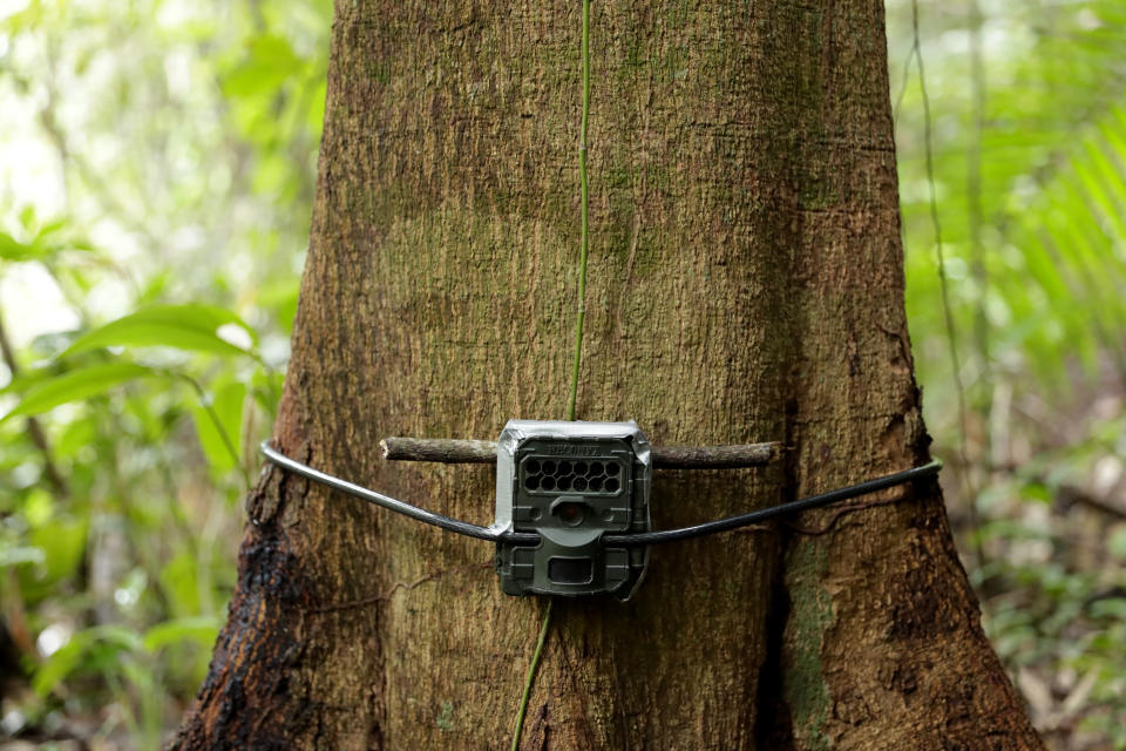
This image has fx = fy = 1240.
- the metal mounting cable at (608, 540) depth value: 31.0 inches
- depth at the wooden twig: 31.3 inches
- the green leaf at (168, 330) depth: 41.1 inches
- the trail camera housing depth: 31.2 inches
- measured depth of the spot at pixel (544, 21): 32.9 inches
